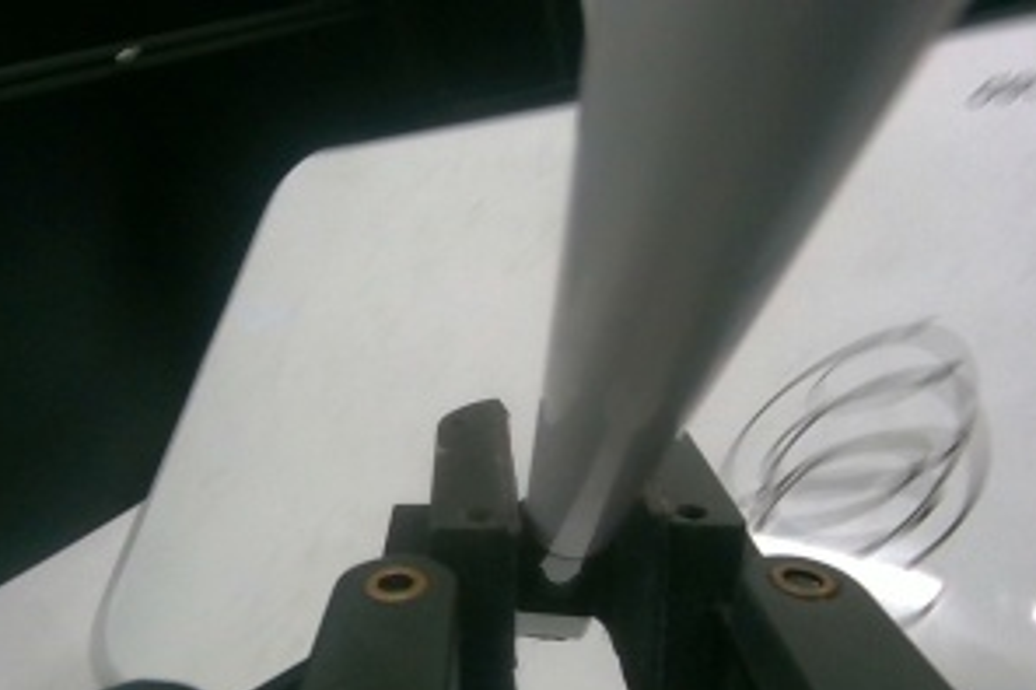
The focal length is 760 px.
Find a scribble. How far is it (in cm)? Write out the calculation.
Pixel: (855, 464)
Endpoints: (817, 361), (923, 558)
Size in the image = √((923 − 817)² + (558 − 361)²) = 224 px
Real size ≈ 5.5 cm
Depth = focal length × real size / size in the image = 760 × 5.5 / 224 = 18.7 cm
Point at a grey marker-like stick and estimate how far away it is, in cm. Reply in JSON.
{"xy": [740, 89], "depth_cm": 3.2}
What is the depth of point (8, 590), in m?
0.55
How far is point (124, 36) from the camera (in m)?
0.68
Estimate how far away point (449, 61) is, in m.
0.96
